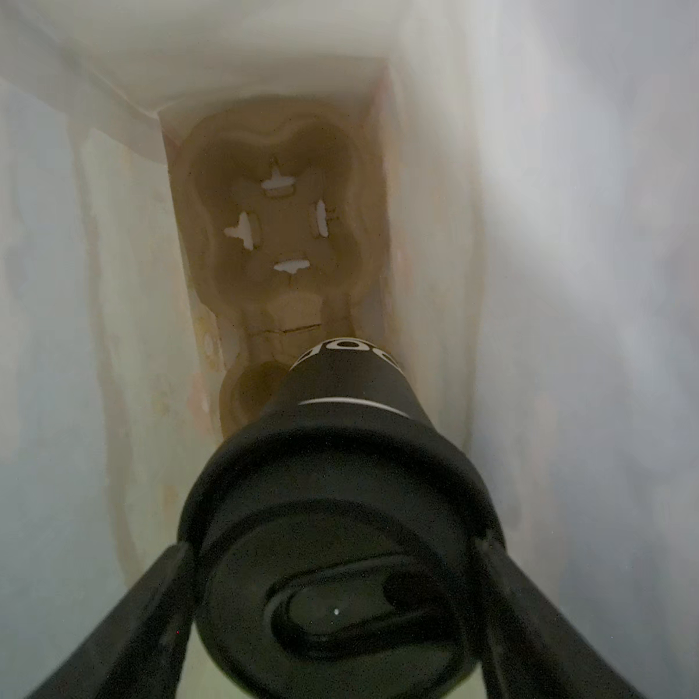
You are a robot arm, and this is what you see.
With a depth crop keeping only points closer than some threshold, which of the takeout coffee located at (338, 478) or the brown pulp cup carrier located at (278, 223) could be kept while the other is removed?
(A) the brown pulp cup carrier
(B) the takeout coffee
B
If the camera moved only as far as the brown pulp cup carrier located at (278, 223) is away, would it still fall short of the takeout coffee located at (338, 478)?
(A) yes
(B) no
B
